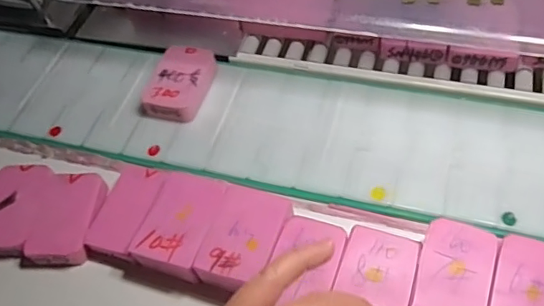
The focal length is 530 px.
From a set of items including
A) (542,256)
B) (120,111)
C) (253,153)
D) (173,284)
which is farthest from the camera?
(120,111)

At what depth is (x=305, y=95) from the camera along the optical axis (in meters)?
0.463

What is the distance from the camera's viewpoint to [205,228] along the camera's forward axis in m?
0.380

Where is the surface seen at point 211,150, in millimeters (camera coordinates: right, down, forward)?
(-50, -2, 446)

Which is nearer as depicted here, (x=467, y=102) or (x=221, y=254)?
(x=221, y=254)

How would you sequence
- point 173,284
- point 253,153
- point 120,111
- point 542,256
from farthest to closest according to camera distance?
1. point 120,111
2. point 253,153
3. point 173,284
4. point 542,256

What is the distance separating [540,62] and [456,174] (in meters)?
0.145

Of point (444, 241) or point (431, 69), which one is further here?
point (431, 69)

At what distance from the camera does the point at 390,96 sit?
1.483 feet

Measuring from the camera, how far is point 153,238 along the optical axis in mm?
382

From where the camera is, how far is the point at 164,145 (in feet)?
1.504

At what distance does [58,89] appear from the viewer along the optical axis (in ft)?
1.676

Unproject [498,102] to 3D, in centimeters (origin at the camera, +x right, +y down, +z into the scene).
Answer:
(19.4, -4.3, 43.9)

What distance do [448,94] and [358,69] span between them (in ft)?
0.285

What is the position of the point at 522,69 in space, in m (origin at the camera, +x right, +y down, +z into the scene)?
(0.224, -0.074, 0.457)

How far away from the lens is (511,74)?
456 mm

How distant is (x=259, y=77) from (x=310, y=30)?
0.074 meters

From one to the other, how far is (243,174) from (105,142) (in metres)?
0.128

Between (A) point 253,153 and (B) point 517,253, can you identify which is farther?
(A) point 253,153

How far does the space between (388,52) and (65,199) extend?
300mm

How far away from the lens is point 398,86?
46.3 centimetres

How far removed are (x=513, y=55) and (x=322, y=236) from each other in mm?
236

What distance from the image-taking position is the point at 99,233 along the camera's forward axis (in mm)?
409
